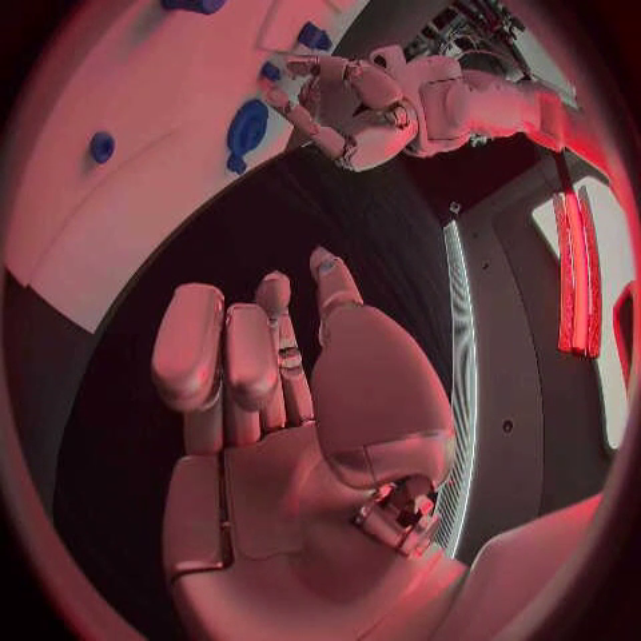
pixel (x=251, y=146) depth - 17 cm
pixel (x=176, y=174) camera distance - 12 cm
pixel (x=273, y=120) distance from viewpoint - 19 cm
distance camera to pixel (x=269, y=140) - 22 cm
pixel (x=218, y=180) distance to camera - 19 cm
